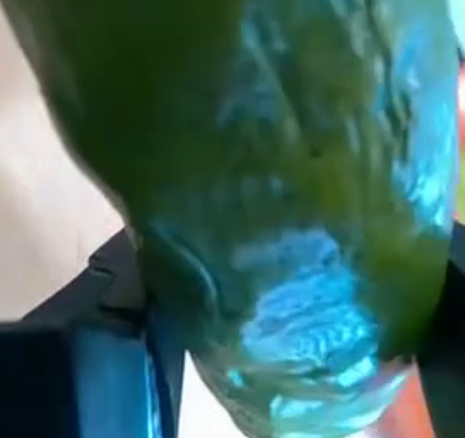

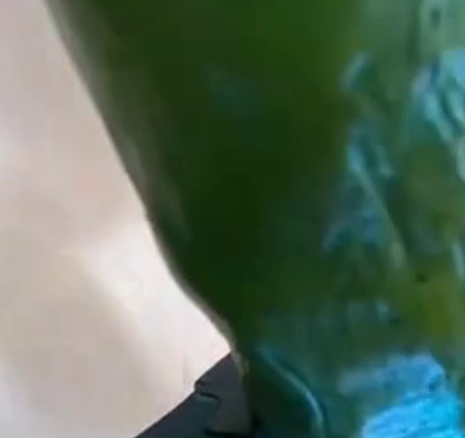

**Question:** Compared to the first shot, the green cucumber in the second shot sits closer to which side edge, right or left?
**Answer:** right

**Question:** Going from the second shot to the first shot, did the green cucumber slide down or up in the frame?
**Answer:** up

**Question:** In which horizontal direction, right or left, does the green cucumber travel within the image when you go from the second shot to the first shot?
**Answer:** left

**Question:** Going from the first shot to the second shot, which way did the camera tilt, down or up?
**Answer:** up

